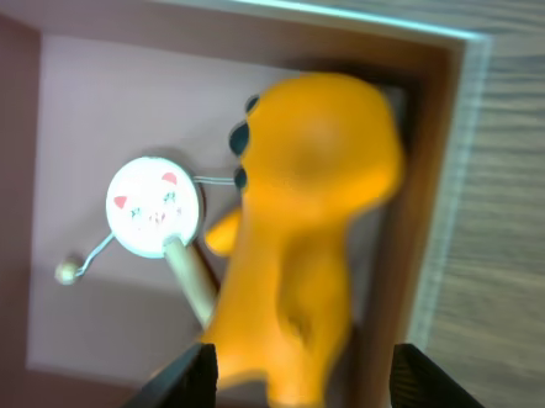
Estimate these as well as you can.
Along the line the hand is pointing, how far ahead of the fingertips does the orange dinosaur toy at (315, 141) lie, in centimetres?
approximately 7.4 cm
